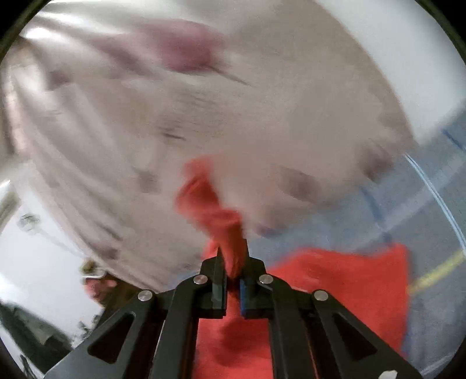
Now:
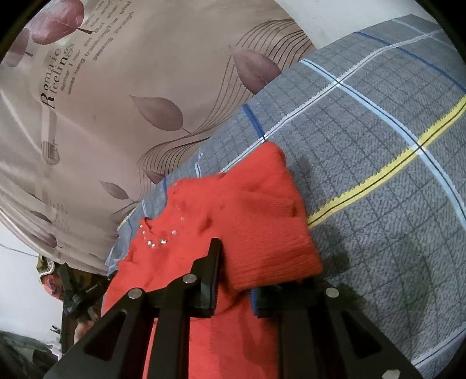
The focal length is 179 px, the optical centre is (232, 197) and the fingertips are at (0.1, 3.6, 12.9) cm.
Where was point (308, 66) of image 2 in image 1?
[416, 169]
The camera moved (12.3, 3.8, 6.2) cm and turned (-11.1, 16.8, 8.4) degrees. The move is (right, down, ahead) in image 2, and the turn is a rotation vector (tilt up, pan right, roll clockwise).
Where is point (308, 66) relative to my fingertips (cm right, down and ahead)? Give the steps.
In image 1: (416, 169)
Lens distortion: too large to triangulate
Depth ≈ 15.9 cm
Right of the camera ≈ 9.2 cm
Down from the camera ≈ -15.8 cm
Offset = (right, down, depth) - fingertips = (9.2, -15.8, 15.9) - (0.1, 3.6, 12.9) = (9.1, -19.4, 3.0) cm
Between the fingers? no
